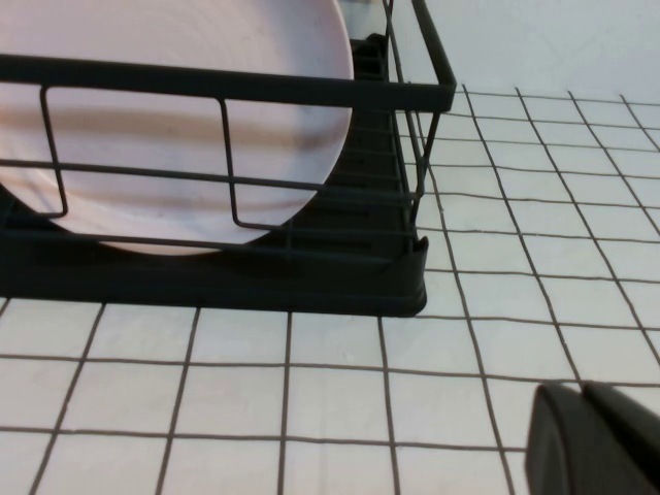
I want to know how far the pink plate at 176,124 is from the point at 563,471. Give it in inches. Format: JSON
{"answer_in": 11.4}
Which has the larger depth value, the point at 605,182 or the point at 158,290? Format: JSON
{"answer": "point at 605,182"}
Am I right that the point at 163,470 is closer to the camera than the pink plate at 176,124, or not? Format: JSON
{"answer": true}
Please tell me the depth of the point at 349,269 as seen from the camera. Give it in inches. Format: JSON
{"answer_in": 13.7}
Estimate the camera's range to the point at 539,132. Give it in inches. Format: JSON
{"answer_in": 21.1}
